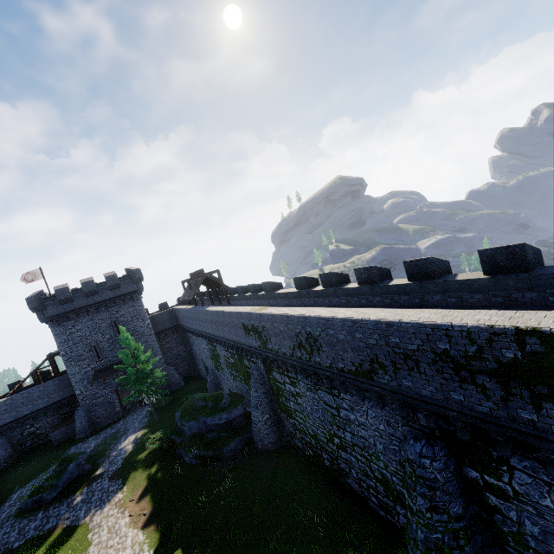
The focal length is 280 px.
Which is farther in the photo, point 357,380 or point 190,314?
point 190,314

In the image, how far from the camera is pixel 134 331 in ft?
118

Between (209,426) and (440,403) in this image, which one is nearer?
(440,403)

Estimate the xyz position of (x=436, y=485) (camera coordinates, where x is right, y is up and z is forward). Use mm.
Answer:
(5063, -6600, 8781)

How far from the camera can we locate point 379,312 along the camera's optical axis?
9.71 meters

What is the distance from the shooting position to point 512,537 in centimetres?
804

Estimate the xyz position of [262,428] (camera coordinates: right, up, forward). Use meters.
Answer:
(-1.03, -10.96, 19.98)

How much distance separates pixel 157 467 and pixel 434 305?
23354mm

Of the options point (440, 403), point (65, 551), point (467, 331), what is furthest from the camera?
point (65, 551)

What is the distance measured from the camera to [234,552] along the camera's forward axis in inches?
534

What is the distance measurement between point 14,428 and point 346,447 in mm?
39251

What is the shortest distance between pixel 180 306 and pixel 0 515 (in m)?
23.4

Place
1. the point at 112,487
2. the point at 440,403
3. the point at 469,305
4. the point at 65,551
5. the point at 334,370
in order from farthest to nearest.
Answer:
1. the point at 112,487
2. the point at 65,551
3. the point at 334,370
4. the point at 469,305
5. the point at 440,403

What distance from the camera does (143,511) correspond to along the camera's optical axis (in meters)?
18.0

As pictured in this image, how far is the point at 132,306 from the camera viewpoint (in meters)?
35.9

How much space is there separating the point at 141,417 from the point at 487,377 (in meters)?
35.0

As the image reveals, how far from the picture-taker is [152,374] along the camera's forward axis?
93.5 feet

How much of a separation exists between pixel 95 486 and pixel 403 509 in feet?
75.5

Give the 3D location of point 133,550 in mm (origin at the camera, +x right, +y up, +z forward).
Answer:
(-7887, -15036, 15250)

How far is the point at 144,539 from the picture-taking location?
15.8 meters

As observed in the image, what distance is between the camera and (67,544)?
56.5 feet

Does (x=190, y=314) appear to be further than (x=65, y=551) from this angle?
Yes

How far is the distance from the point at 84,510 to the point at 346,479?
18.9 m
